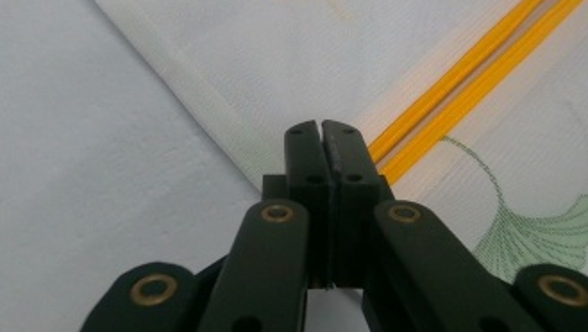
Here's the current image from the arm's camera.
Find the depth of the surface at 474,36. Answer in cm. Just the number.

13.4

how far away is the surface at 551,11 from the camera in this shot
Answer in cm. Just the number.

13.6

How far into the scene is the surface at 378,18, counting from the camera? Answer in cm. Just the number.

13.5

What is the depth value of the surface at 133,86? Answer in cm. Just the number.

12.9

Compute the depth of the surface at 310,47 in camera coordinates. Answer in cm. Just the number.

13.2

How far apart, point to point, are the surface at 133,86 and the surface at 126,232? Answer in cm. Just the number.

4.8

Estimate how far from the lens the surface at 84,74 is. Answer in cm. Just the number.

12.9

